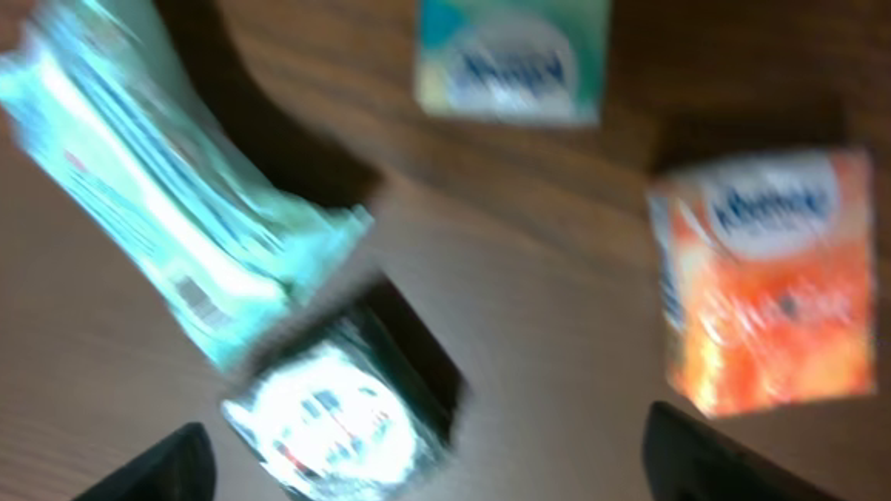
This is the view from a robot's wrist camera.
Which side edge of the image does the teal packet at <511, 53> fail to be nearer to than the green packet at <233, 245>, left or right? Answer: left
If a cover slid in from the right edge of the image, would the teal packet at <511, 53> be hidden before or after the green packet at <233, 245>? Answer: before
